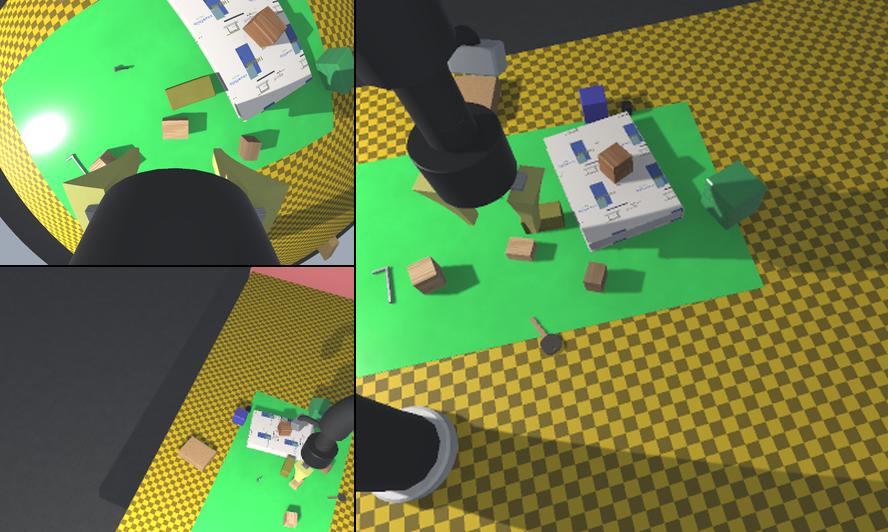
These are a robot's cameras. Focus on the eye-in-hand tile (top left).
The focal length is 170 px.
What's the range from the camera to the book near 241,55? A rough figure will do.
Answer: 7 inches
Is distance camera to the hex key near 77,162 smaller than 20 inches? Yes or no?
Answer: yes
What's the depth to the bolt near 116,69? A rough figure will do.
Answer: 8 inches
